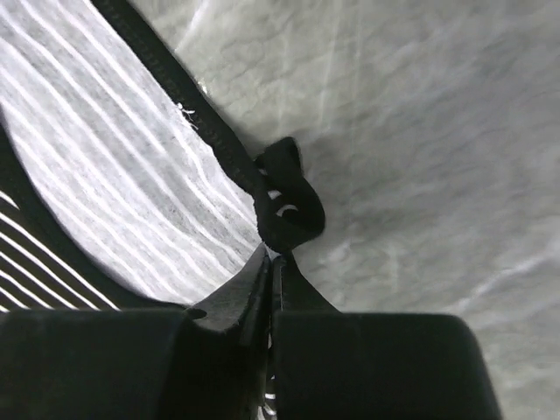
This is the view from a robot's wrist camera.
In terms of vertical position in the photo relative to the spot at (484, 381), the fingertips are further up.
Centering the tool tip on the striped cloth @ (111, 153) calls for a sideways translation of 7.1 centimeters to the left.
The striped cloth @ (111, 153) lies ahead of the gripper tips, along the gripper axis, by 3.2 centimeters.
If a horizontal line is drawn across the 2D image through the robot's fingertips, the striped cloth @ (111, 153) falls above it.
